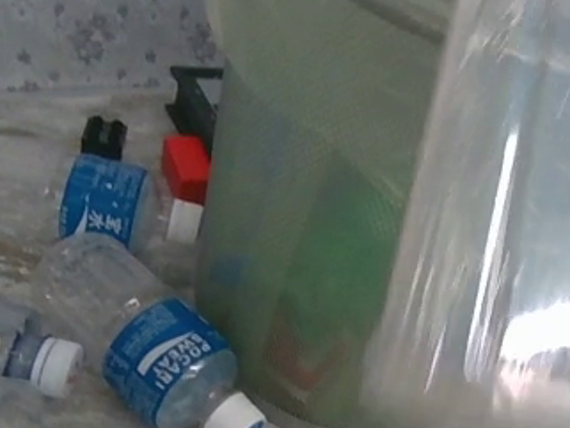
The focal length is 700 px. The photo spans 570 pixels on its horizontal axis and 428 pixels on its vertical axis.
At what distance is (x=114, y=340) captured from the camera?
402 mm

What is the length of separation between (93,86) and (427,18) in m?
0.52

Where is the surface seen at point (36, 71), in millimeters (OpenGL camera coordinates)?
(-222, 127, -687)

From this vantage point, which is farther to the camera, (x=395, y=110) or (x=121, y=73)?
(x=121, y=73)

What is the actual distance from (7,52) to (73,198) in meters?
0.24

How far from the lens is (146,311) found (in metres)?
0.41

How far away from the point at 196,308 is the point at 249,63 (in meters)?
0.20

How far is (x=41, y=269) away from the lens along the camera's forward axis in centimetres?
43.4

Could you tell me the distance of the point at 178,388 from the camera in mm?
386

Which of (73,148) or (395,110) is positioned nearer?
(395,110)

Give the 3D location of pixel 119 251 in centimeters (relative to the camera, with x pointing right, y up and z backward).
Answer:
(-10.0, -2.4, -44.8)

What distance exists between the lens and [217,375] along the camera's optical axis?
0.40m

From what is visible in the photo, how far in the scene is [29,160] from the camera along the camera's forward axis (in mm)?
569

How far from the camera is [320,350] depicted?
38.1 centimetres

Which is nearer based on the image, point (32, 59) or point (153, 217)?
point (153, 217)

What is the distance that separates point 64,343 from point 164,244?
132 millimetres

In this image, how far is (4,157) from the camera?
56.6 centimetres

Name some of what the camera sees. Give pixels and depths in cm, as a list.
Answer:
- bin (311,123): 30.6 cm
